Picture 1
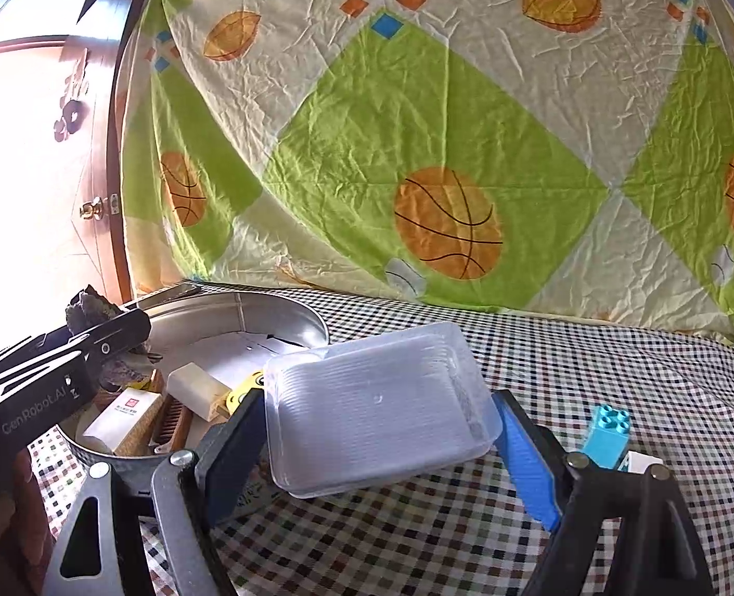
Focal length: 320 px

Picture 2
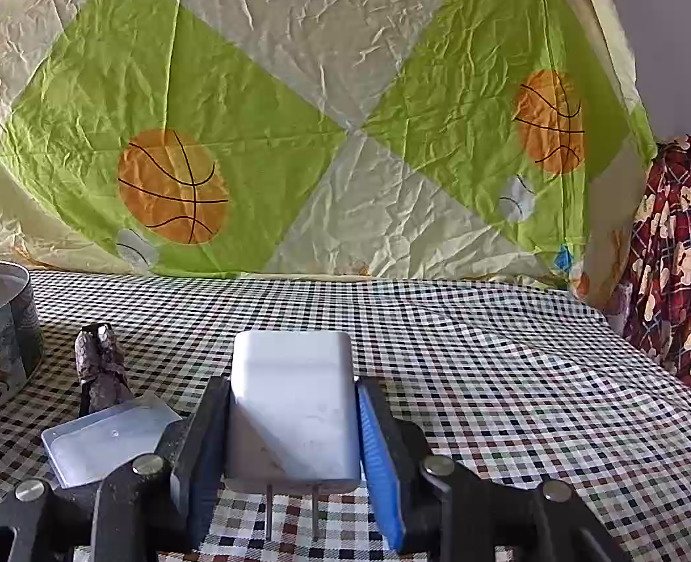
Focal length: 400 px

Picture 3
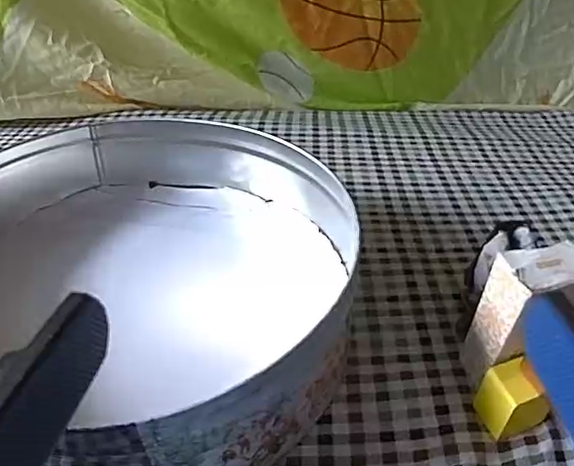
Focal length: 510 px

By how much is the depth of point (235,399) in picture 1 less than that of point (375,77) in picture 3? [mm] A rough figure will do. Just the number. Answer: 319
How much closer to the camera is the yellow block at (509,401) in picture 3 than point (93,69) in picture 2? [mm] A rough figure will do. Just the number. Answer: 218
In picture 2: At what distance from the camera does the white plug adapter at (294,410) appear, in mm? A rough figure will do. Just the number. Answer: 106
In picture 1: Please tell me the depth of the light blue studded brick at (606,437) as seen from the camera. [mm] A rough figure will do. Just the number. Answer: 164
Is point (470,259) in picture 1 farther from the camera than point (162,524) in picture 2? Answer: yes
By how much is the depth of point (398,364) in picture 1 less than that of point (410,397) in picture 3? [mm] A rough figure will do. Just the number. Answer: 122
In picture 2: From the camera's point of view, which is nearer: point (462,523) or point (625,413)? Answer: point (462,523)
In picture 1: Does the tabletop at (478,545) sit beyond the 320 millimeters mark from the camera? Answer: no
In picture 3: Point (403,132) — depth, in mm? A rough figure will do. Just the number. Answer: 515
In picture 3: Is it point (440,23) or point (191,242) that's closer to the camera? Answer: point (191,242)
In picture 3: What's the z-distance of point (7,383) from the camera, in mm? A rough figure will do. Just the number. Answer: 78
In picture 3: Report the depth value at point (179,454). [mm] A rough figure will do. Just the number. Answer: 164
